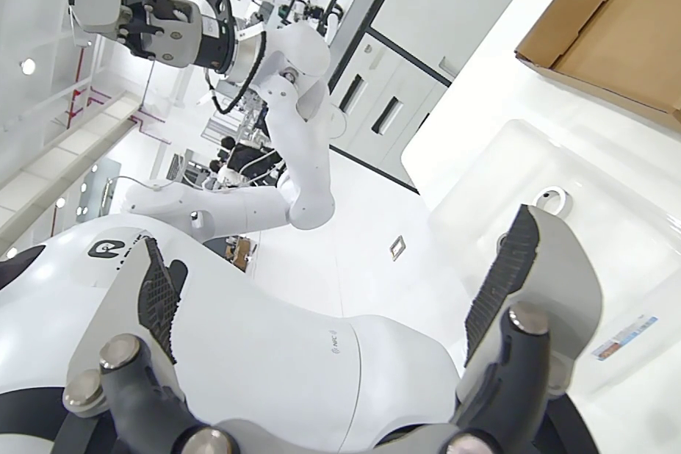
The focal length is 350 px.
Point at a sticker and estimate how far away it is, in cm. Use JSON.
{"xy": [633, 330], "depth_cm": 33.4}
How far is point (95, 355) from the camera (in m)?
0.083
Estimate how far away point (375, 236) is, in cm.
221.6
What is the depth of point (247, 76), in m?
0.435
